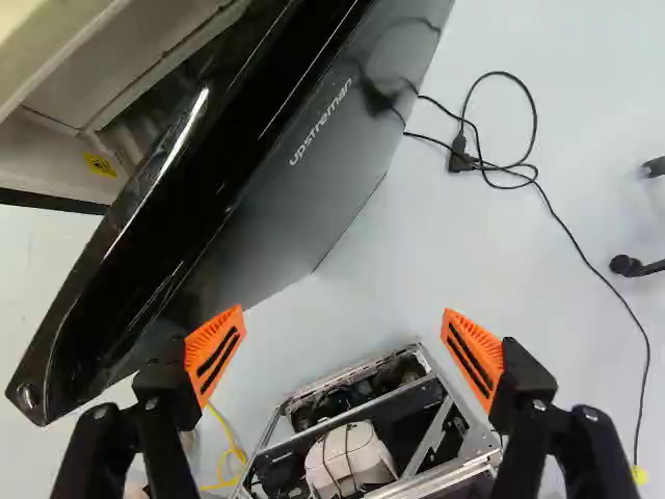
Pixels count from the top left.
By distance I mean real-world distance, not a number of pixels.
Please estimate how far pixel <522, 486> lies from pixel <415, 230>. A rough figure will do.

approximately 87 cm

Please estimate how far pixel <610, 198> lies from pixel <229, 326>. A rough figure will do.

approximately 128 cm

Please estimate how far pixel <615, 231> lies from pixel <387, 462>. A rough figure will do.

approximately 110 cm

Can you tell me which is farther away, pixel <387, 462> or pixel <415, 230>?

pixel <415, 230>

